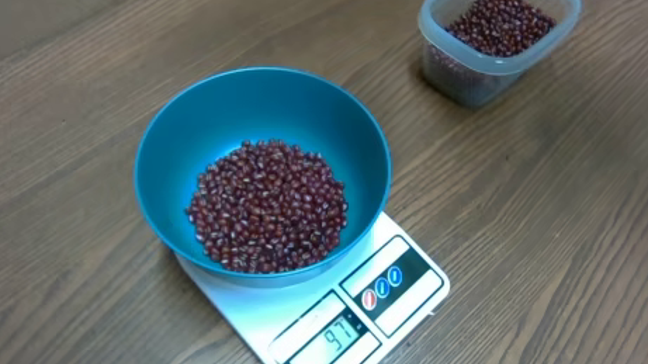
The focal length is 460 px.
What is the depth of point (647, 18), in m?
0.553
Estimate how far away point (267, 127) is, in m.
0.371
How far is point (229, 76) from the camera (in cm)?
33.2
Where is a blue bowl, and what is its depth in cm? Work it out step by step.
Location: (252, 103)
Edges: (180, 255), (345, 90)
Size in the image = sqrt((345 - 180)**2 + (255 - 90)**2) = 233 px
Real size ~ 16.6 cm
Distance from the camera = focal length * real size / size in the image = 460 * 16.6 / 233 = 32.8 cm
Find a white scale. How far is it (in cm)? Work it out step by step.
Location: (321, 326)
Edges: (245, 342), (389, 216)
Size in the image = sqrt((389 - 245)**2 + (342 - 216)**2) = 191 px
Real size ~ 15.3 cm
Distance from the camera = focal length * real size / size in the image = 460 * 15.3 / 191 = 36.8 cm
